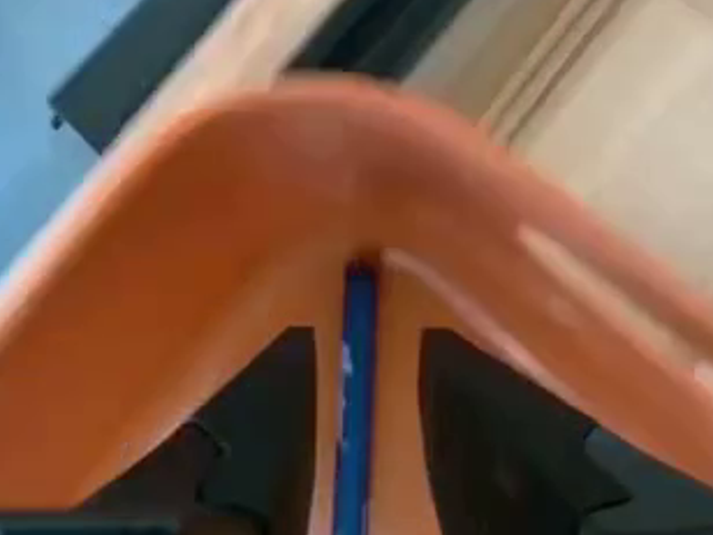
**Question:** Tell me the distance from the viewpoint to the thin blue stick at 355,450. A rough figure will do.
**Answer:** 7 in, roughly.

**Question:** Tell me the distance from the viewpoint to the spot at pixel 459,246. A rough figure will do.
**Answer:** 7 in, roughly.

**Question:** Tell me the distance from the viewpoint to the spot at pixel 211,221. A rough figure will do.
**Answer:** 6 in, roughly.

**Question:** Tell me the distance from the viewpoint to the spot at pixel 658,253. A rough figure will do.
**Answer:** 7 in, roughly.

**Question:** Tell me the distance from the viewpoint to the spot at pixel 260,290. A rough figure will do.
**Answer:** 7 in, roughly.

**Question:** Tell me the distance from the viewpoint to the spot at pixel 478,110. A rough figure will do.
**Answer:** 7 in, roughly.

